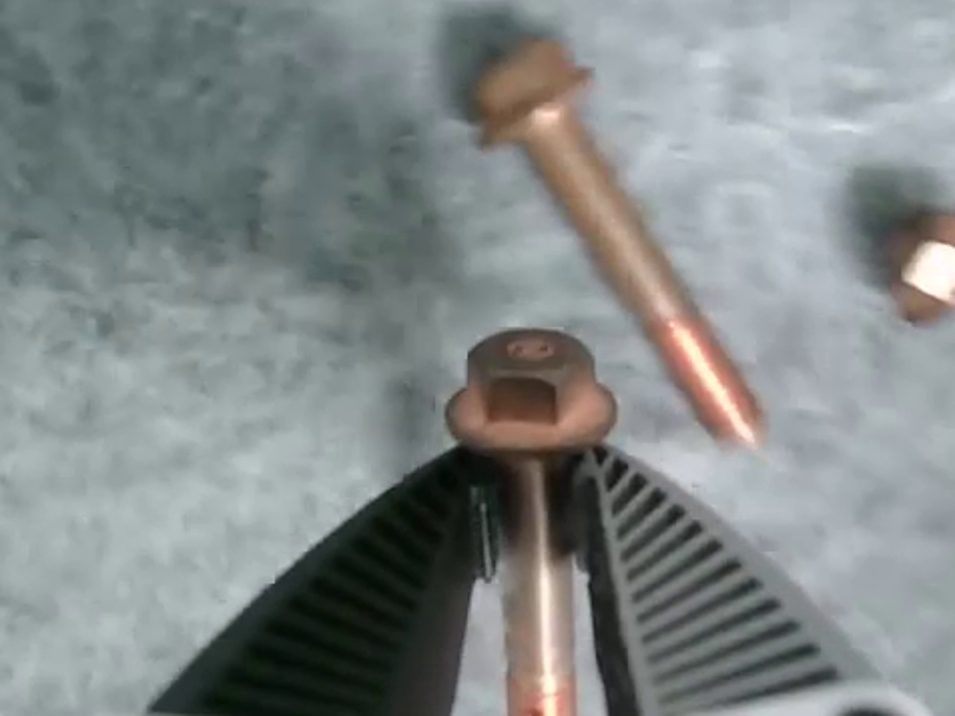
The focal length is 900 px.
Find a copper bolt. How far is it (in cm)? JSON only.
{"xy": [526, 95], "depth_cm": 13.3}
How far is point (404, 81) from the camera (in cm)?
14.4
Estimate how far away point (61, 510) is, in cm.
15.9
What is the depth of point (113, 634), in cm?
16.4
